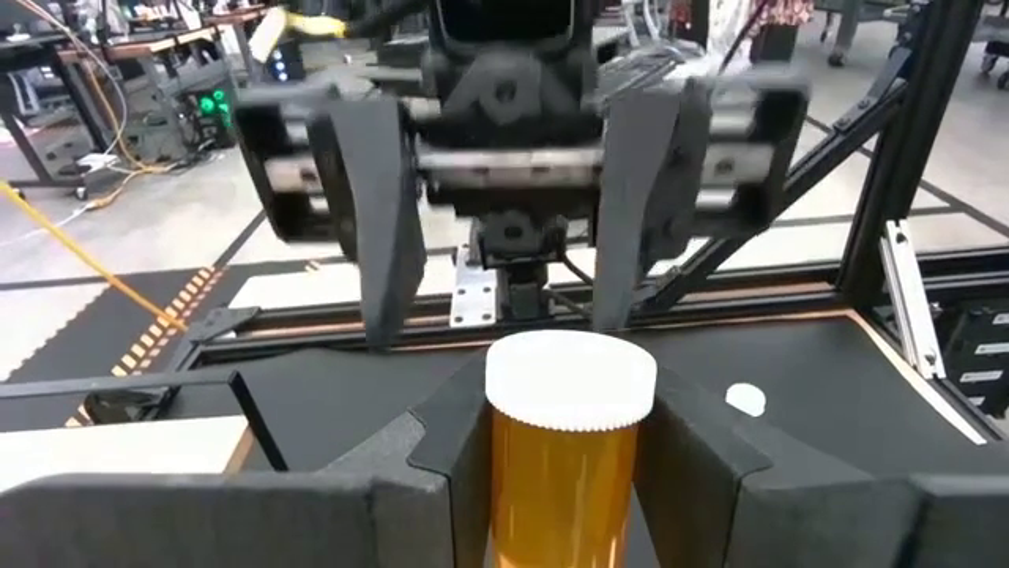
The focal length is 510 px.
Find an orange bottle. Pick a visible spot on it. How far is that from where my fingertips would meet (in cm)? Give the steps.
Where the fingertips would meet: pixel (556, 379), depth: about 11.0 cm
Orange bottle: pixel (569, 450), depth: about 7.1 cm
Ahead = object depth - fingertip depth = 7.1 - 11.0 = -3.9 cm
Right of the fingertips: about -0.2 cm
Down from the fingertips: about 0.3 cm
Total distance = sqrt(ahead^2 + right^2 + down^2) = sqrt((-3.9)^2 + (-0.2)^2 + 0.3^2) = 3.9 cm
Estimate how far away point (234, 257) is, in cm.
249.1
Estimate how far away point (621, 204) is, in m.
0.130
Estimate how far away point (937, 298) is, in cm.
54.6
